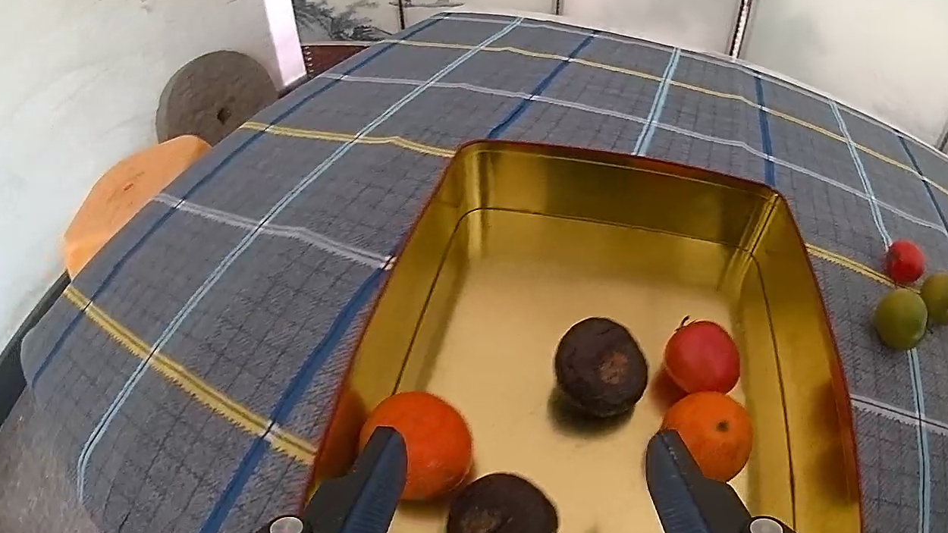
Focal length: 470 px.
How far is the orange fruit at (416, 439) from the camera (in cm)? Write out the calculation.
Actual size: about 3.9 cm
Opposite edges: (382, 401), (457, 485)
Apparent size = sqrt((457 - 382)^2 + (485 - 401)^2) = 113 px
Depth = focal length * actual size / apparent size = 470 * 3.9 / 113 = 16.2 cm
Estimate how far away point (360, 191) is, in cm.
28.1
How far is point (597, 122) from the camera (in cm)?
34.4
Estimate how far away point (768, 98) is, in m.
0.412
